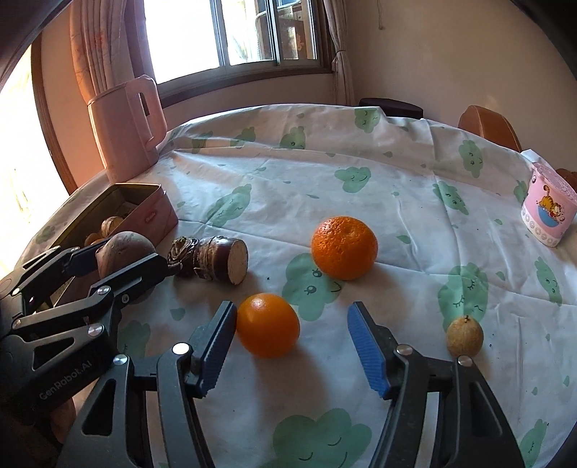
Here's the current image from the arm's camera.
Prompt: For a two-finger grasp, how wide is the small orange at pixel <343, 244>, in cm? Tell me briefly.
Response: Around 4 centimeters, I'd say.

Prompt: Could you estimate how far the small yellow-brown fruit at pixel <465, 337> is from the camera, in cm? Answer in a sentence.
Response: The depth is 9 centimeters.

Prompt: I want to know how far the small orange at pixel <343, 244> is from the camera. (in cm) Tell me briefly.
Response: Depth: 14 centimeters.

